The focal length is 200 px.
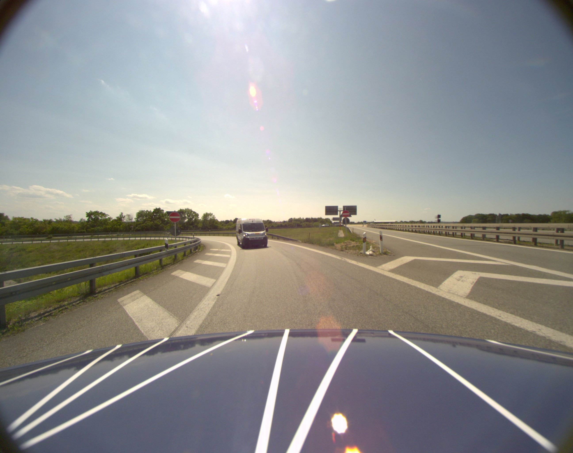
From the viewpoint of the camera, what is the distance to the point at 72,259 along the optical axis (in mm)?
39589

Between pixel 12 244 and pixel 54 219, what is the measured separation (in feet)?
127

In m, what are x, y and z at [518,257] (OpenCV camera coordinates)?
(9.17, 1.13, 8.01)

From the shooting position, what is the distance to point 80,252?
42789 millimetres

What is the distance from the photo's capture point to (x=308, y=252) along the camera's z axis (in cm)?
1230

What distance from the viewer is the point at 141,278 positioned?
25.9 ft

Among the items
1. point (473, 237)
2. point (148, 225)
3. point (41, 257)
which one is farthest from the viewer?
point (148, 225)

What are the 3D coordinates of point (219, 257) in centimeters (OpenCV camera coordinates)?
(-419, 177, 1232)

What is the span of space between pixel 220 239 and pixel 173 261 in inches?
839

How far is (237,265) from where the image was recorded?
30.7 ft

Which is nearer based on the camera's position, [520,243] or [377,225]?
[520,243]

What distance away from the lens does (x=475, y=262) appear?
7.43 meters

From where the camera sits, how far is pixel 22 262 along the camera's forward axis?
39446 mm

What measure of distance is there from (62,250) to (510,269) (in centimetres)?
6834

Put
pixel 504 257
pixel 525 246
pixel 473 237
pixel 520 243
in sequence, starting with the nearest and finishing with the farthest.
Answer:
pixel 504 257 → pixel 525 246 → pixel 520 243 → pixel 473 237

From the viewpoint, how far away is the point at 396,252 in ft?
33.5

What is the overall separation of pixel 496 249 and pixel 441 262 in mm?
5830

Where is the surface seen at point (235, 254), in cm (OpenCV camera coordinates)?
(-347, 170, 1347)

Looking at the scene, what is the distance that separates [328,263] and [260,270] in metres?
2.80

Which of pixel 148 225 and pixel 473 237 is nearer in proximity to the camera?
pixel 473 237

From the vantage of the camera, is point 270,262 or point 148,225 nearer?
point 270,262

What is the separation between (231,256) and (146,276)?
4.99 m

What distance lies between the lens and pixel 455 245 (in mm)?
12145
